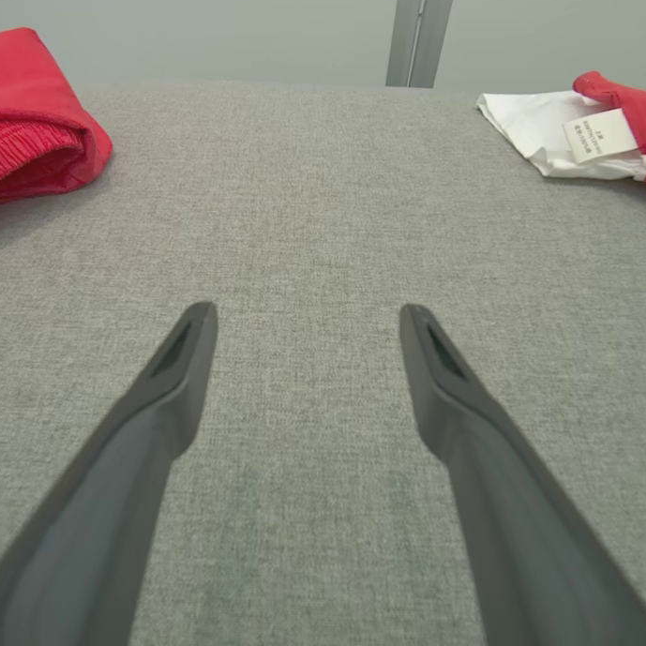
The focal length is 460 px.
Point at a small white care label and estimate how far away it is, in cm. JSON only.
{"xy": [596, 133], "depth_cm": 24.4}
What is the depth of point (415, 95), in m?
0.37
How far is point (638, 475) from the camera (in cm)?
14.6
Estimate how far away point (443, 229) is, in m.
0.23
